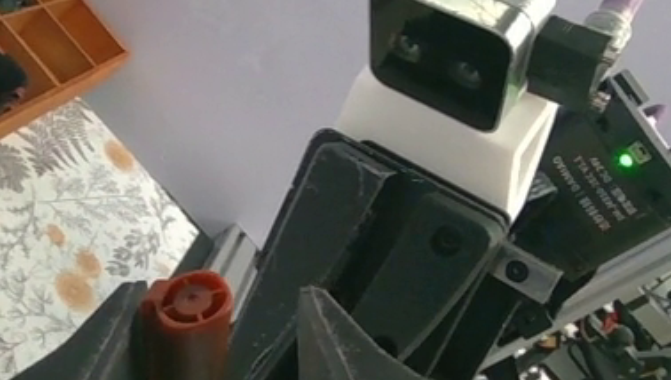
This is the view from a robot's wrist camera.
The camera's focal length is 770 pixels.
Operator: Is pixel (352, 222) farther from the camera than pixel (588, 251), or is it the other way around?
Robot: pixel (588, 251)
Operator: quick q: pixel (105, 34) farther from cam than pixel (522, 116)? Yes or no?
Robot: yes
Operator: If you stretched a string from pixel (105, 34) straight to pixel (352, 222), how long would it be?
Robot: ~28.1 in
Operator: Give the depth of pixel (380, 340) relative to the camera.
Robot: ~7.8 in
